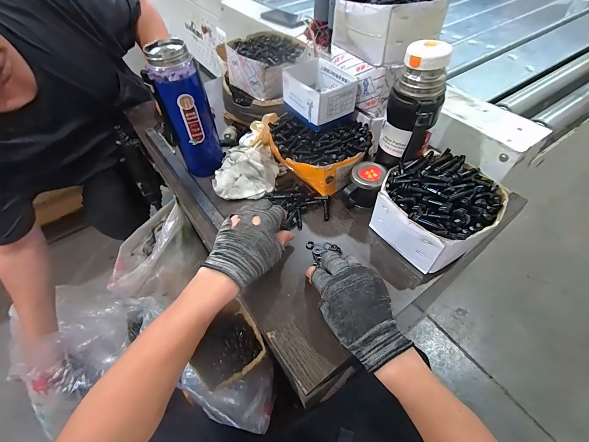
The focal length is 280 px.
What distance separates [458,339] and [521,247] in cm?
54.9

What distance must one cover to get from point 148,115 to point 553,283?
145.3 cm

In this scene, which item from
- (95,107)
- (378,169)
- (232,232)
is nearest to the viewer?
(232,232)

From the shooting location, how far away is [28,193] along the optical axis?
68.4cm

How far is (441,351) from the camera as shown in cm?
94.2

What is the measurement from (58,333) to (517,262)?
1.641m

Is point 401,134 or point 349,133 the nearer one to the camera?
point 401,134

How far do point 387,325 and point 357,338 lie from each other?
3.8 cm

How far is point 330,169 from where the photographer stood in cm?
47.4

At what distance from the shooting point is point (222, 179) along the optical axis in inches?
20.25

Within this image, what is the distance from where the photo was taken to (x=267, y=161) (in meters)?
0.557

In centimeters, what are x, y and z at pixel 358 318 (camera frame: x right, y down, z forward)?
(7.2, 11.1, 31.8)

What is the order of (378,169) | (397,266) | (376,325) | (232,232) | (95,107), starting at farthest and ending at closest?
(95,107) > (378,169) > (397,266) > (232,232) > (376,325)

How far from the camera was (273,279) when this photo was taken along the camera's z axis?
41.6 cm

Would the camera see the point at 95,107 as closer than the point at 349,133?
No

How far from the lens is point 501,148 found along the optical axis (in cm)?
49.5

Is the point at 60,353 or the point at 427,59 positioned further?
the point at 60,353

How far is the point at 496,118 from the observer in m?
0.533

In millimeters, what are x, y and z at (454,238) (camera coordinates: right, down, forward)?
(195, 21, 342)

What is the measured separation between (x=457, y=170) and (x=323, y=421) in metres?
0.471

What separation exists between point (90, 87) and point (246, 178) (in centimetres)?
50.2

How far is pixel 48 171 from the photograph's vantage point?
0.691 m

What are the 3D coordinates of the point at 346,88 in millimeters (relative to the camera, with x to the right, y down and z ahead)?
(85, -217, 458)
